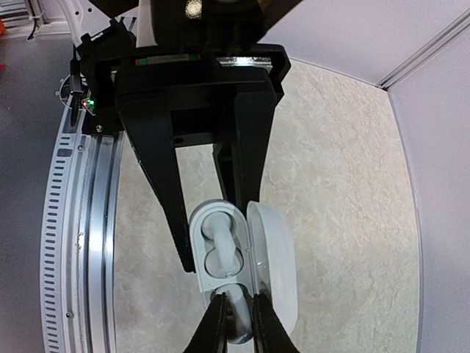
Along where the gripper points, the separation between its tips and the white charging case at <263, 239> is 7 millimeters.
Centering the claw on the white charging case at <263, 239> means moving it 9 millimeters to the right and 30 millimeters up.
